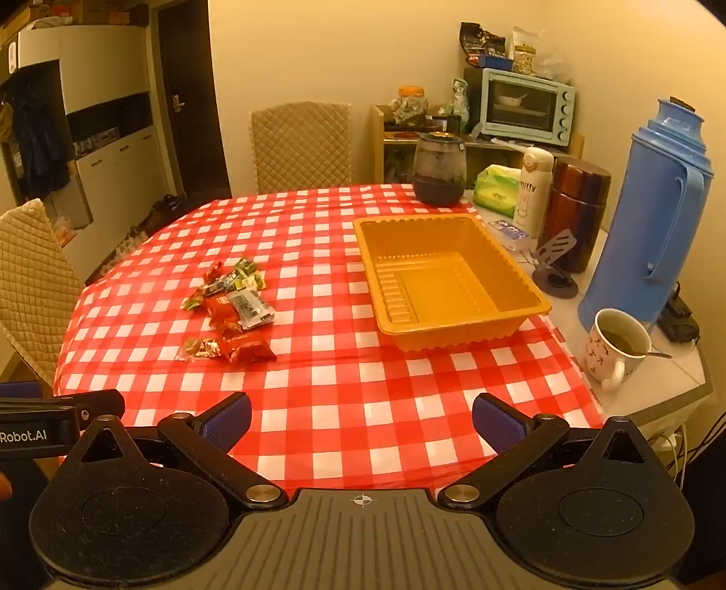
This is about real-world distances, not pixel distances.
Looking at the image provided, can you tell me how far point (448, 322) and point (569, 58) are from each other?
59.43 inches

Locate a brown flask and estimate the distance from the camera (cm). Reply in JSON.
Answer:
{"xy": [576, 209], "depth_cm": 46.9}

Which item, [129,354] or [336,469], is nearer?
[336,469]

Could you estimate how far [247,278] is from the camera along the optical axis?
0.505 m

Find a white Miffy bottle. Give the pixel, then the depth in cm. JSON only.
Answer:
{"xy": [533, 191], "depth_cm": 57.2}

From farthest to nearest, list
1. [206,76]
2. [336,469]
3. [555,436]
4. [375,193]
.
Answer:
1. [206,76]
2. [375,193]
3. [336,469]
4. [555,436]

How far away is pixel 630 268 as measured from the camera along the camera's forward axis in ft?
1.089

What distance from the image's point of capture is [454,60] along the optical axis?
3.948 feet

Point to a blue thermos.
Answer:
(654, 213)

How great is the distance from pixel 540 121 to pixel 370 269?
1.284 meters

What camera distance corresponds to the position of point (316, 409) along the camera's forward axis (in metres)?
0.345

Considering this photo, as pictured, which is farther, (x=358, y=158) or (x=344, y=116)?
(x=358, y=158)

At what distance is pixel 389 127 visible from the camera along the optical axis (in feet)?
4.088

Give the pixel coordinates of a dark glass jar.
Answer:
[439, 170]

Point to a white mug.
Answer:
(615, 347)

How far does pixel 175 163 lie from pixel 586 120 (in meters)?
3.366

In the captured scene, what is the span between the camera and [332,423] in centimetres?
33.2

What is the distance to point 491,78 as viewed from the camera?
102.3 centimetres

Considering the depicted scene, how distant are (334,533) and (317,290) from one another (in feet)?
1.535

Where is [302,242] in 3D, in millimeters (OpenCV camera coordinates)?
(-111, -134, 621)

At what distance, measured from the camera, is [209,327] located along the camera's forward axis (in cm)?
44.8

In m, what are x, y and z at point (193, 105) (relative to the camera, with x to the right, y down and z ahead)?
(-1.581, -1.959, 2.476)
